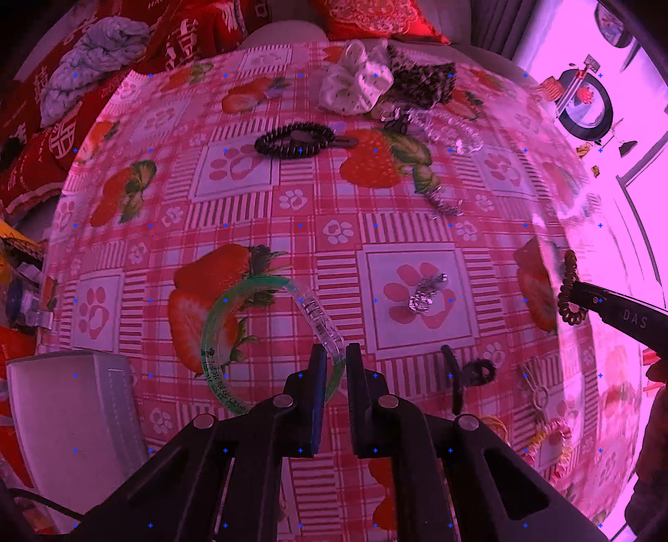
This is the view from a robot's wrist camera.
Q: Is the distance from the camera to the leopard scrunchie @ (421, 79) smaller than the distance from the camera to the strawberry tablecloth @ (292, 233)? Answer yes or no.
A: no
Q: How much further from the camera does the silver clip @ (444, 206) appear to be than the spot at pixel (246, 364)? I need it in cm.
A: 4.2 centimeters
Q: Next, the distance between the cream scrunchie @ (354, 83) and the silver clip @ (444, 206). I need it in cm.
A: 14.5 centimeters
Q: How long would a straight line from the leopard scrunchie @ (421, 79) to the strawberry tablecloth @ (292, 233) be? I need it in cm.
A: 21.9 centimeters
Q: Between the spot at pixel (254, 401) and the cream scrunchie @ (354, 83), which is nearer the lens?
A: the spot at pixel (254, 401)
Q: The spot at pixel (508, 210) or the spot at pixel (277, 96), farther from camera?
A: the spot at pixel (277, 96)
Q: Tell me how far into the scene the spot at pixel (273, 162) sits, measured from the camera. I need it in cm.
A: 18.5 centimeters
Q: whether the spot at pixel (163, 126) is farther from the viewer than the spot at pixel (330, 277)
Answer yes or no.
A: yes
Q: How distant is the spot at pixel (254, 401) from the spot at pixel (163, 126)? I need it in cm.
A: 30.6 centimeters
